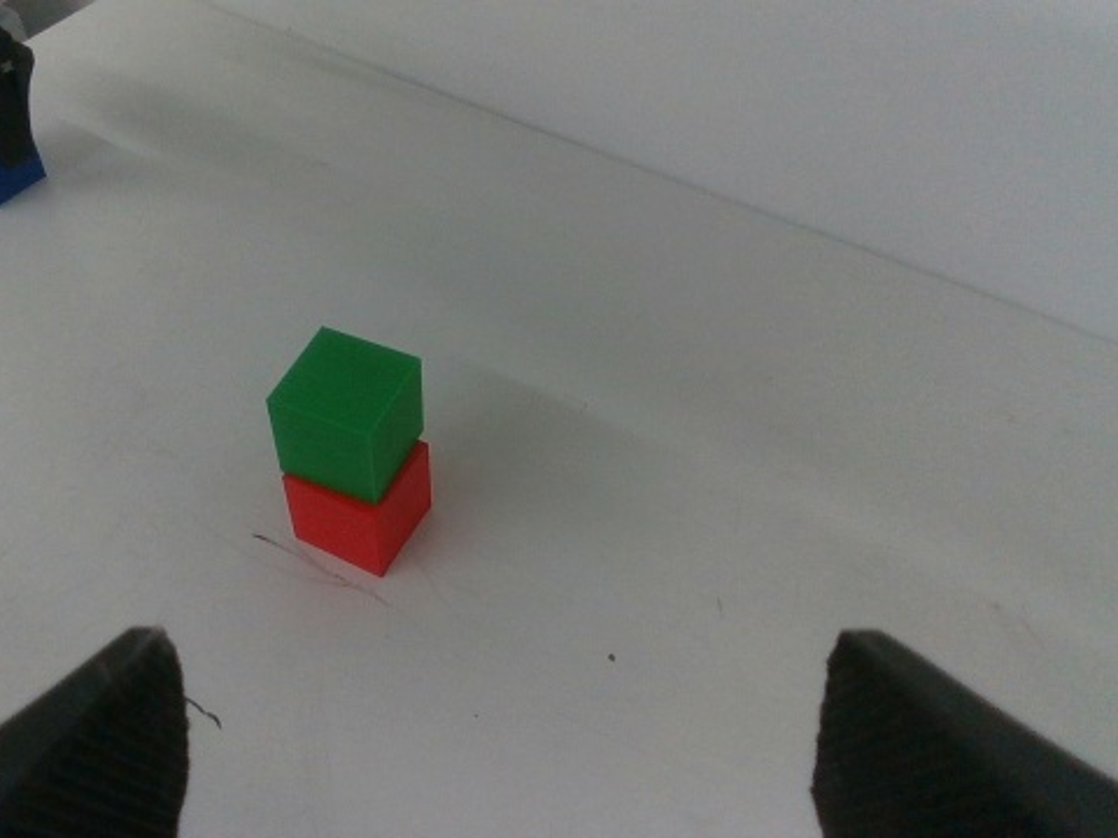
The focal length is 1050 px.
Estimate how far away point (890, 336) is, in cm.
62.7
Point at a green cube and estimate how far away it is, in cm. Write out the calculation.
Position in the image: (345, 396)
Endpoints: (320, 482), (371, 342)
Span in pixels = √((371 - 320)² + (482 - 342)²) = 149 px
Physical span ≈ 6.8 cm
Distance = focal length × physical span / span in pixels = 1050 × 6.8 / 149 = 47.9 cm
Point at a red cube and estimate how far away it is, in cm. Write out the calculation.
Position in the image: (350, 527)
Endpoints: (295, 535), (429, 502)
Span in pixels = √((429 - 295)² + (535 - 502)²) = 138 px
Physical span ≈ 6.8 cm
Distance = focal length × physical span / span in pixels = 1050 × 6.8 / 138 = 51.7 cm
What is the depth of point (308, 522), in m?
0.51
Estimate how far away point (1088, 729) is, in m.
0.47
